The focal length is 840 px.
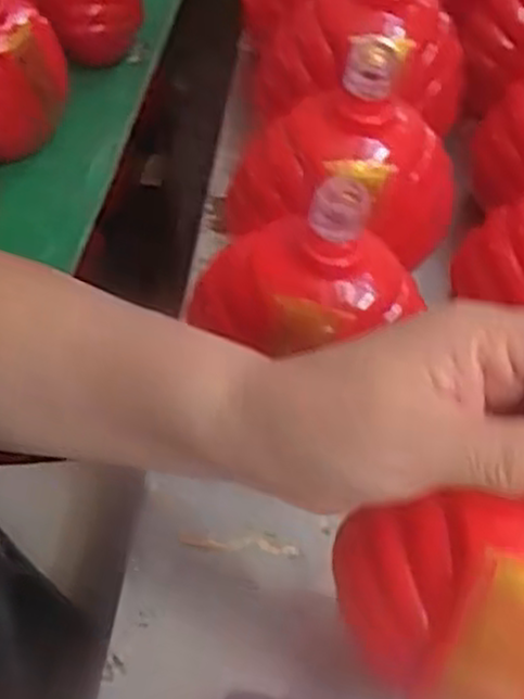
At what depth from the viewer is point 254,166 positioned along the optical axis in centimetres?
50.1

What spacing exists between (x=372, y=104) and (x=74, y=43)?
1.651 ft

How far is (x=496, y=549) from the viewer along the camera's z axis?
0.911ft

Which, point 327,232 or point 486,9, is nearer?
point 327,232

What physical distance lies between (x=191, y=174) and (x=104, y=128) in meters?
0.552

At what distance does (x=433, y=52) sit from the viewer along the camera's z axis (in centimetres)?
57.0

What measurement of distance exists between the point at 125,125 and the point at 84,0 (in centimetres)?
11.4

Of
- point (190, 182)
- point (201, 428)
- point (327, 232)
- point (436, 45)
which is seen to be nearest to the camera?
point (201, 428)

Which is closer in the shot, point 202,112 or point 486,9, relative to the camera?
point 486,9

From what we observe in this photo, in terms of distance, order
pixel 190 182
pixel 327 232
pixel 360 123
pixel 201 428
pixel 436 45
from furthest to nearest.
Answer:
pixel 190 182, pixel 436 45, pixel 360 123, pixel 327 232, pixel 201 428

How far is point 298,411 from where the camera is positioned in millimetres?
289

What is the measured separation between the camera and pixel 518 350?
0.280 meters

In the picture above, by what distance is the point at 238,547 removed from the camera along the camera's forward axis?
47.4 centimetres

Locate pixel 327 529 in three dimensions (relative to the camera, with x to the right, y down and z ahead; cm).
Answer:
(3.8, 10.5, 48.4)

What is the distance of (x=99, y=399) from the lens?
0.351 metres

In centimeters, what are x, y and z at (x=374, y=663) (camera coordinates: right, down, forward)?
(4.6, 12.8, 33.3)

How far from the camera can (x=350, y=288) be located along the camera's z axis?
1.369ft

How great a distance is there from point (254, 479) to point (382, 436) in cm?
5.9

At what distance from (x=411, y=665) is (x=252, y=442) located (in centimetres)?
11.1

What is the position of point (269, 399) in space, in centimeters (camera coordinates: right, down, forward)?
(0.3, 1.8, 29.8)

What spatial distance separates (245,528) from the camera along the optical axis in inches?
18.84

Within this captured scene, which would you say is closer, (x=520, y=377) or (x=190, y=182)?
(x=520, y=377)
